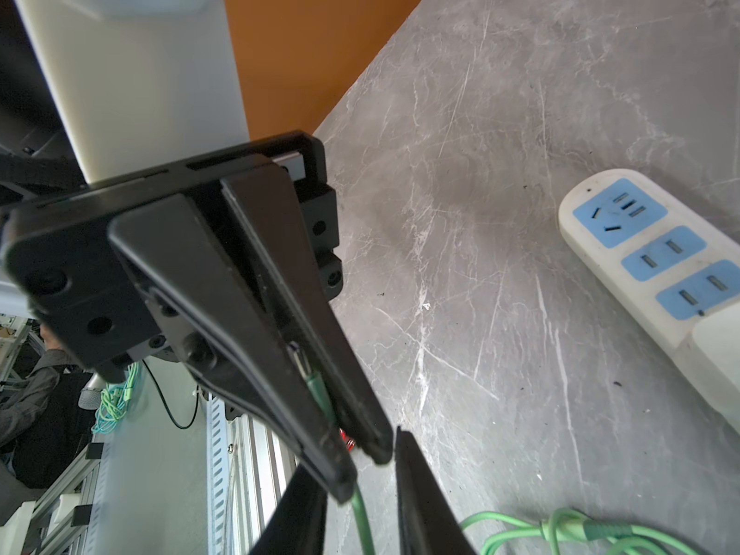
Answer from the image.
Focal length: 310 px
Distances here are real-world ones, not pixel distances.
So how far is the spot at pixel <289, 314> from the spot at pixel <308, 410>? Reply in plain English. Roughly 0.9 inches.
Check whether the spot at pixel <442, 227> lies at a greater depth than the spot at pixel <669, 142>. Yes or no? yes
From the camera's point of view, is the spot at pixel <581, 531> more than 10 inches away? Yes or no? no
